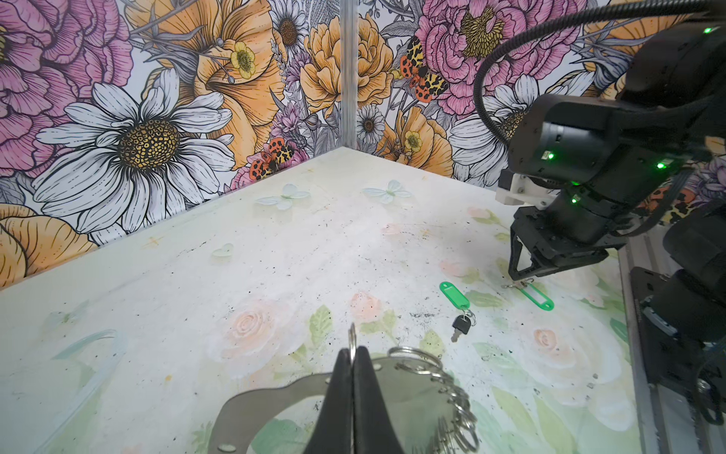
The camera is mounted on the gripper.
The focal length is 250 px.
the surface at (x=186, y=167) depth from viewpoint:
21.6 inches.
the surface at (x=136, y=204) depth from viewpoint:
19.6 inches.
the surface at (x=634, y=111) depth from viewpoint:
7.9 inches.
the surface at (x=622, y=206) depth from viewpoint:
9.4 inches.
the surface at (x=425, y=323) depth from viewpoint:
12.9 inches.
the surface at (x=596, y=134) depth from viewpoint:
8.5 inches.
